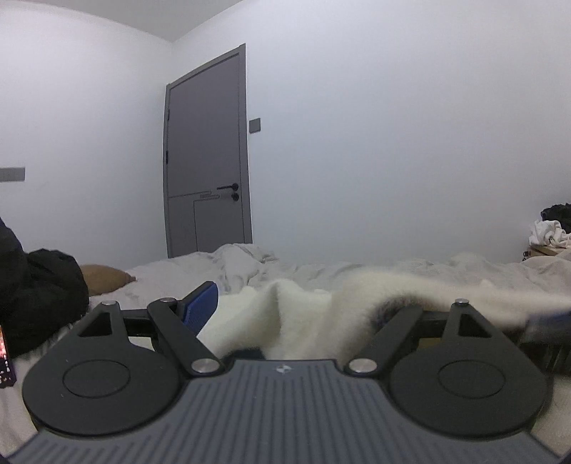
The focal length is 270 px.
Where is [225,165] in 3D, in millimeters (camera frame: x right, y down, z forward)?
(-412, -413, 1700)

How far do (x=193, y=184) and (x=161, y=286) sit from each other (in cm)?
129.4

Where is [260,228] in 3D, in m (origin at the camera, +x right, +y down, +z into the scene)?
(-0.164, 0.002, 1.595)

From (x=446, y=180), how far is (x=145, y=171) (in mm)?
2051

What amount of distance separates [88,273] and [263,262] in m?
0.593

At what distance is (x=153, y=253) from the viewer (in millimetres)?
1941

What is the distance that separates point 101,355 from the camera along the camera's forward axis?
0.180ft

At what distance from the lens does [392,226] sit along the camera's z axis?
1219 millimetres

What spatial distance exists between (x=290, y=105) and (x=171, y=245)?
140.9cm

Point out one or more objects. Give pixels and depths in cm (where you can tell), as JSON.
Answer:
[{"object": "nightstand", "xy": [546, 248]}, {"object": "brown pillow", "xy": [104, 278], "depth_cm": 65.6}, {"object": "bed", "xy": [322, 268]}, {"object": "grey door", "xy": [207, 161], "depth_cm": 178.5}]

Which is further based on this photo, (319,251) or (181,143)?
(181,143)

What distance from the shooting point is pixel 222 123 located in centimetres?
169.8

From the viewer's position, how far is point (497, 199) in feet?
3.123

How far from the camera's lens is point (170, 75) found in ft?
6.581

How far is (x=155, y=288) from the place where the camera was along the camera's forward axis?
0.692m

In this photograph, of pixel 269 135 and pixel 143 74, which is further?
pixel 143 74

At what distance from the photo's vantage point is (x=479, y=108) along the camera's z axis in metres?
0.947

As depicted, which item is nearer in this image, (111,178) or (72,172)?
(72,172)
